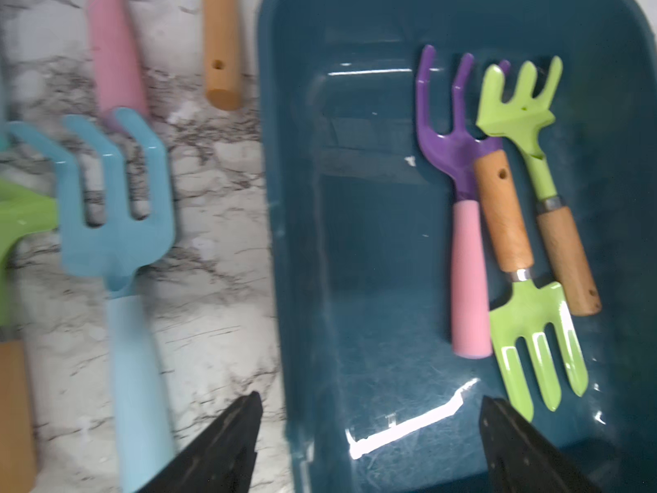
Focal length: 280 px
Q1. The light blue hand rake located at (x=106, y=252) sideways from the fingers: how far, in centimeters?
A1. 16.4 cm left

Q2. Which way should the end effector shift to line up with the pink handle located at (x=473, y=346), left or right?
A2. Right

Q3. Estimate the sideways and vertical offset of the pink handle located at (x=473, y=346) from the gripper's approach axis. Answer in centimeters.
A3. 7.0 cm right, then 4.9 cm down

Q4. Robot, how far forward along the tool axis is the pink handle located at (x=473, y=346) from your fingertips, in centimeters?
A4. Approximately 7.6 cm

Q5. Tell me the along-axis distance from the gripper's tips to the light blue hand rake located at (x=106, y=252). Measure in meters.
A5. Approximately 0.091 m

